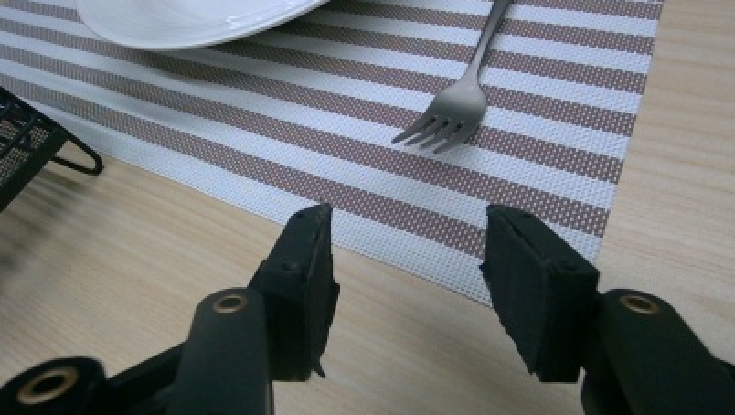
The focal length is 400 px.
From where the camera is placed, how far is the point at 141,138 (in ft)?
0.689

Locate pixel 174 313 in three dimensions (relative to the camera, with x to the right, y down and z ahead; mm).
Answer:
(-76, 42, 157)

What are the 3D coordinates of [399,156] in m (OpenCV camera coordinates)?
(0.014, -0.022, 0.169)

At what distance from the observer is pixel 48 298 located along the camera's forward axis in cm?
17.3

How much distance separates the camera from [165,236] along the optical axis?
17.6cm

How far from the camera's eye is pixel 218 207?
6.97 inches

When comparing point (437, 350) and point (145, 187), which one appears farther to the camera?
point (145, 187)

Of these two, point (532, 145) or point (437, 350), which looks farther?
point (532, 145)

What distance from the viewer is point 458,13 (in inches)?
8.06

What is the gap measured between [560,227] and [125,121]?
22.4 cm

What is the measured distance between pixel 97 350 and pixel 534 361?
0.162 meters

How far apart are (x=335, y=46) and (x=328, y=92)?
0.108 feet

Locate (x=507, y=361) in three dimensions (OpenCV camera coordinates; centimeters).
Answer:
(4.4, 4.8, 12.4)

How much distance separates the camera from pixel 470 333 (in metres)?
0.130

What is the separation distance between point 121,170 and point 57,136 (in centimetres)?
3.1

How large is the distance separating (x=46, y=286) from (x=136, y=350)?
6.2 cm

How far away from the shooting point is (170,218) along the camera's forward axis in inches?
7.09

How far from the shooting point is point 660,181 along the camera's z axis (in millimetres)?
140

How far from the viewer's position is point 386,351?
13.3cm

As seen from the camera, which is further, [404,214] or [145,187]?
[145,187]

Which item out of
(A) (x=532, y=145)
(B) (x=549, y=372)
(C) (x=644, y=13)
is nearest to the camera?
(B) (x=549, y=372)

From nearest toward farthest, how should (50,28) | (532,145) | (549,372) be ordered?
(549,372)
(532,145)
(50,28)

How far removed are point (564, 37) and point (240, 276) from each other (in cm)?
17.9
